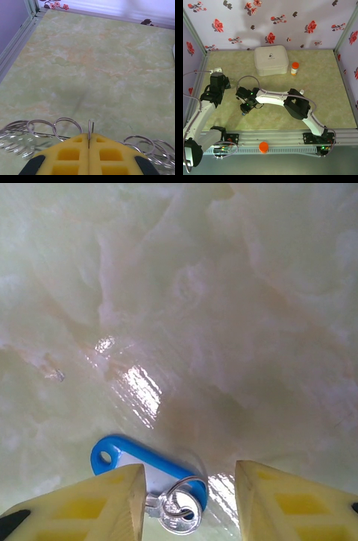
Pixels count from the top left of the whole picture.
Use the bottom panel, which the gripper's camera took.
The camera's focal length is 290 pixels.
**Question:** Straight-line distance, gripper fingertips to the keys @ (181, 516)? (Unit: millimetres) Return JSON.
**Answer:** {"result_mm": 27}

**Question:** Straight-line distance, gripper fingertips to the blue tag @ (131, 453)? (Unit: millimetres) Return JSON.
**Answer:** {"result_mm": 29}

